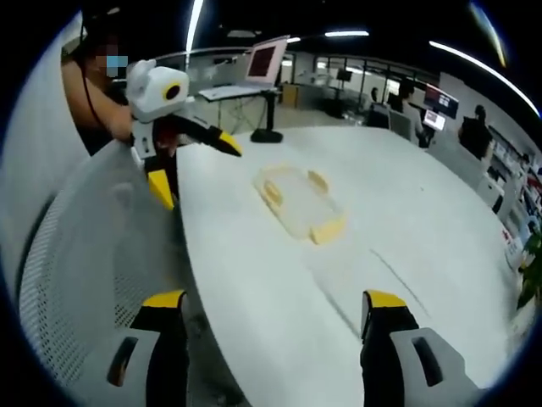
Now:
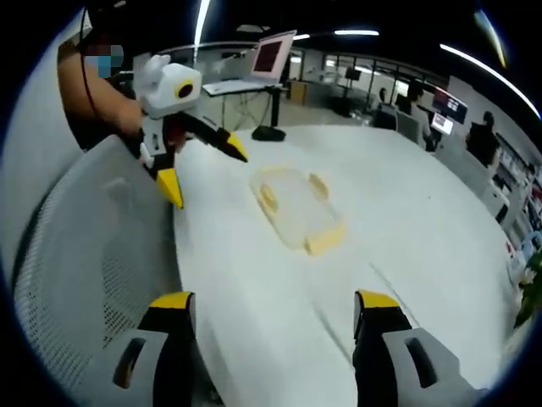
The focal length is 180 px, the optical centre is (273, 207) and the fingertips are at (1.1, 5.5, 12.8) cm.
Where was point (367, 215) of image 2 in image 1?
[365, 208]
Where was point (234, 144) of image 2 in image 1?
[227, 141]
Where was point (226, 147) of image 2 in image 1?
[219, 143]
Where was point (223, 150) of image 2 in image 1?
[217, 147]
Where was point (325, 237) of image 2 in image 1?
[328, 228]
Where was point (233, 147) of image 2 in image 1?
[226, 143]
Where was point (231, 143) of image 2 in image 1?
[224, 140]
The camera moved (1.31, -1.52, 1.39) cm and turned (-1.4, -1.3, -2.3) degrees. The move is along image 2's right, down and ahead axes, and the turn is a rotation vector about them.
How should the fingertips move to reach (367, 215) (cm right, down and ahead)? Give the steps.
In image 1: (365, 208)
Lens distortion: small
Corrected for the turn = (365, 208) rotated by (1.4, 1.3, 2.3) degrees = (370, 207)
Parallax in y = 207 - 215 = -8 px, too small to triangulate
Depth: about 29.7 cm
Right of the camera: about 17.1 cm
Down from the camera: about 1.4 cm
From the fingertips = (right, down, depth) - fingertips = (17.1, 1.4, 29.7) - (1.1, 5.5, 12.8) = (16.0, -4.1, 16.9) cm
Would closing now pinch that exact spot? no
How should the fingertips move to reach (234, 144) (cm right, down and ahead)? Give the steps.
In image 1: (227, 141)
Lens distortion: small
Corrected for the turn = (227, 141) rotated by (1.4, 1.3, 2.3) degrees = (234, 135)
Parallax in y = 135 - 144 = -9 px, too small to triangulate
Depth: about 25.2 cm
Right of the camera: about -5.9 cm
Down from the camera: about -9.5 cm
From the fingertips = (right, down, depth) - fingertips = (-5.9, -9.5, 25.2) - (1.1, 5.5, 12.8) = (-7.0, -15.0, 12.4) cm
Would closing now pinch that exact spot? no
